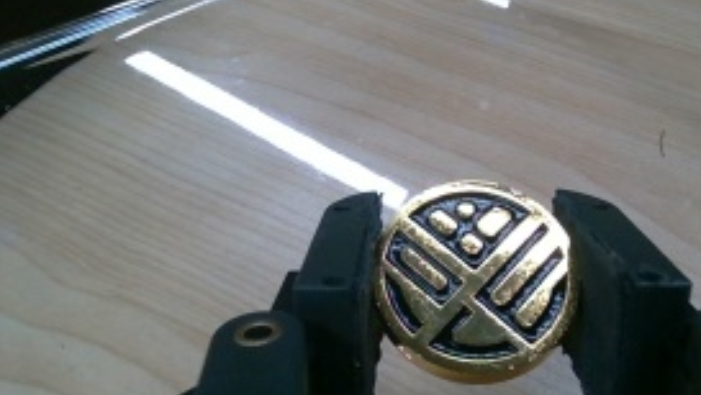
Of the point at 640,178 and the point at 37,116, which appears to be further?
the point at 37,116

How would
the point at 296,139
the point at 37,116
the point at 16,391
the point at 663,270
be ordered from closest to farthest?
1. the point at 663,270
2. the point at 16,391
3. the point at 296,139
4. the point at 37,116

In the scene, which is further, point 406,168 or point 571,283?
point 406,168

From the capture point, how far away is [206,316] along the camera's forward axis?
15.2 cm

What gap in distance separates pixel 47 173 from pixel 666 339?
0.619 feet

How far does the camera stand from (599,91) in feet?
0.58

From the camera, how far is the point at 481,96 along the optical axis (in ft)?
0.60

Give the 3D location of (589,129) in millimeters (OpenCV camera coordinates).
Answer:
(75, -21, 168)

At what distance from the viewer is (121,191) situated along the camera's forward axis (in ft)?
0.60

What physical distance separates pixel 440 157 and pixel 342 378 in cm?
10.9

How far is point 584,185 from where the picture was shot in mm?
156

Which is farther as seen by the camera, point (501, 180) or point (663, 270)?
point (501, 180)

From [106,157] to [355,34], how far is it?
0.316ft

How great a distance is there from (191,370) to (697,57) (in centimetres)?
18.6

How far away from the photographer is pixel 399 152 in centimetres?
17.5

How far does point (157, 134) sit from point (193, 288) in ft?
0.21

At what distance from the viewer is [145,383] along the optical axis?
144 mm

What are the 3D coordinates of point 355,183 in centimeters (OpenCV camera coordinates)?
(0.2, -0.4, 17.0)

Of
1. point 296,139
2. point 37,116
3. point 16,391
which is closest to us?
point 16,391

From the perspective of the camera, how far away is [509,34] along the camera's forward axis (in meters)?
0.20

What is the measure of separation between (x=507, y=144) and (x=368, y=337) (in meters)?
0.11

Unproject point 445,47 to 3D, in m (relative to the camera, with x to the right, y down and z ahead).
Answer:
(0.035, -0.055, 0.200)

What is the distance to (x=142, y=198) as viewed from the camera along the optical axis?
7.09 inches
